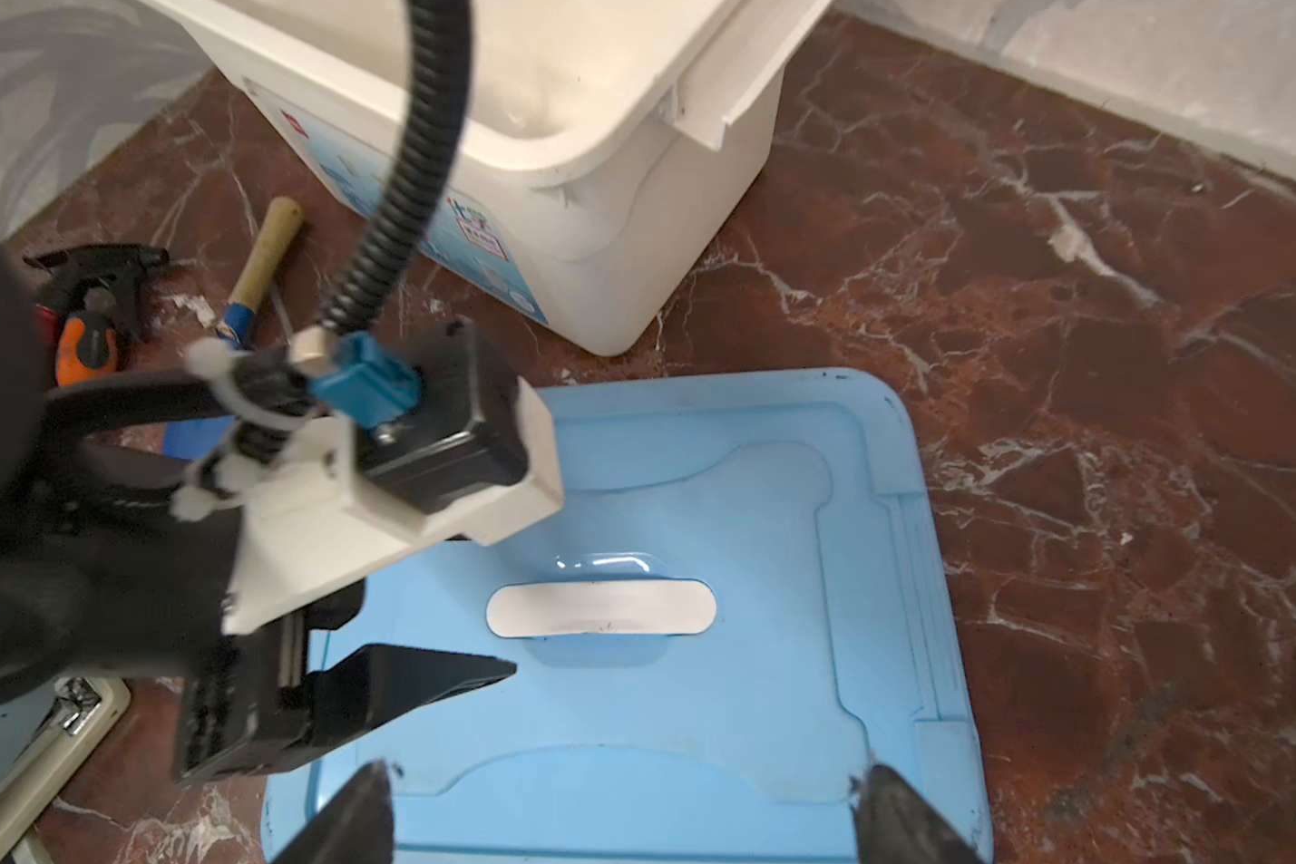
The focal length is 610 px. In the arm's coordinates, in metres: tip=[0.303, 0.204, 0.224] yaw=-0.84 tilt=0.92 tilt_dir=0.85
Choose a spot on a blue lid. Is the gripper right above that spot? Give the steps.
Blue lid: at (629, 786)
Going straight down, the gripper lands at: (684, 764)
Error right in the picture ~ -0.026 m
Error up in the picture ~ -0.008 m
Picture right, in the arm's axes = (cos(yaw), sin(yaw)) = (cos(-0.84), sin(-0.84)) = (0.667, -0.745)
Picture up, in the arm's axes = (-sin(yaw), cos(yaw)) = (0.745, 0.667)
Move = error right * picture right + error up * picture up = -0.026 * (0.667, -0.745) + (-0.008) * (0.745, 0.667) = (-0.023, 0.014) m
Target = tip + move = (0.303, 0.204) + (-0.023, 0.014) = (0.280, 0.218) m
Length of the move = sqrt((-0.023)**2 + 0.014**2) = 0.027 m
Lined up (within 0.02 m)? 0.027 >= 0.02, so no
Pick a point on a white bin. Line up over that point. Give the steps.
White bin: at (648, 4)
Going straight down, the gripper lands at: (684, 764)
Error right in the picture ~ 0.005 m (as if seen from straight overhead; perspective puts the point's pixel left of the landing spot)
Error up in the picture ~ 0.405 m
Picture right, in the arm's axes = (cos(yaw), sin(yaw)) = (cos(-0.84), sin(-0.84)) = (0.667, -0.745)
Picture up, in the arm's axes = (-sin(yaw), cos(yaw)) = (0.745, 0.667)
Move = error right * picture right + error up * picture up = 0.005 * (0.667, -0.745) + 0.405 * (0.745, 0.667) = (0.305, 0.266) m
Target = tip + move = (0.303, 0.204) + (0.305, 0.266) = (0.608, 0.470) m
Length of the move = sqrt(0.305**2 + 0.266**2) = 0.405 m
Lined up to begin with (within 0.02 m)? 0.405 >= 0.02, so no
